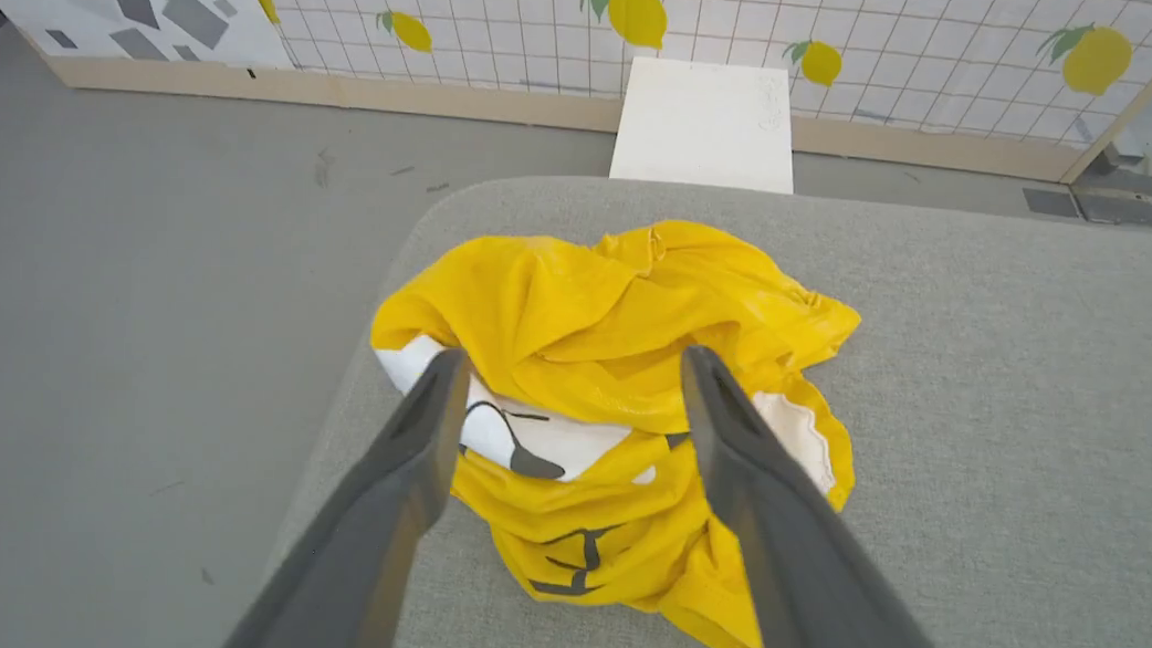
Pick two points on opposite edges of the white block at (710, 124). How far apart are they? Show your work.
True size ≈ 22.0 cm
Endpoints: (620, 119), (791, 129)
Size in the image = √((791 − 620)² + (129 − 119)²) = 171 px
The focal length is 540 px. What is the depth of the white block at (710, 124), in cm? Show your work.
Distance from the camera = focal length × true size ÷ size in the image = 540 × 22.0 ÷ 171 = 69.5 cm
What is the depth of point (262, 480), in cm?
64.4
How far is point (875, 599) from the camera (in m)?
0.06
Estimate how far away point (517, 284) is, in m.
0.22
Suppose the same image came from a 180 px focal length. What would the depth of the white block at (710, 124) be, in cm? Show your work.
Distance from the camera = focal length × true size ÷ size in the image = 180 × 22.0 ÷ 171 = 23.2 cm
